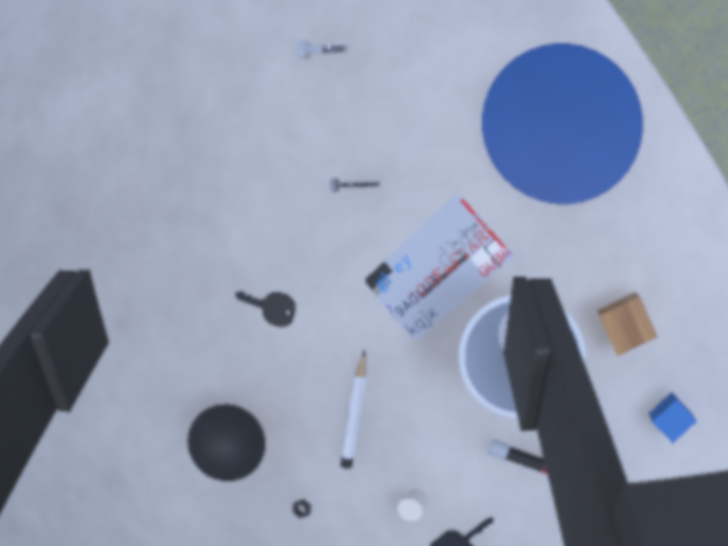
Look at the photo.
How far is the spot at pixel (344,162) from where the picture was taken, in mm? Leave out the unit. 417
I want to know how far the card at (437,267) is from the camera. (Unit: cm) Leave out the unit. 40.2
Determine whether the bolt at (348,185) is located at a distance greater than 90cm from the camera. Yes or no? no
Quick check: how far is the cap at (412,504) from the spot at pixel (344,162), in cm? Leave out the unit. 23.5
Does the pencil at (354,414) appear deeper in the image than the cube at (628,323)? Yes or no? yes
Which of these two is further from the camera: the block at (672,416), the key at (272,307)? key
